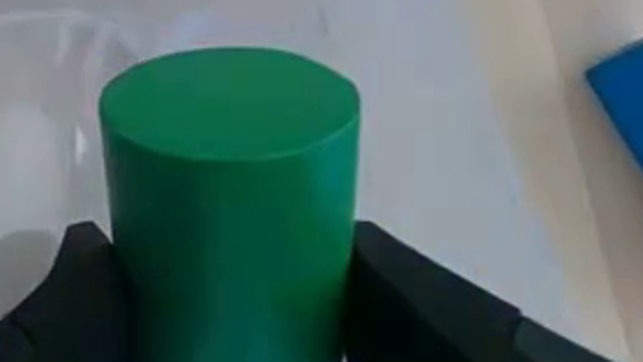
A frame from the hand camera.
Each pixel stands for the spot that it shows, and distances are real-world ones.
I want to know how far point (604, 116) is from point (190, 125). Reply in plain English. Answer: Looks like 0.183 meters.
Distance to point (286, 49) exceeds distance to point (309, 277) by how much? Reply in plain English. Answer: It's 0.102 meters farther away.
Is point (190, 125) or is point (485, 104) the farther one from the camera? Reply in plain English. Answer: point (485, 104)
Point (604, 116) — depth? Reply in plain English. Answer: Maybe 0.238 meters.
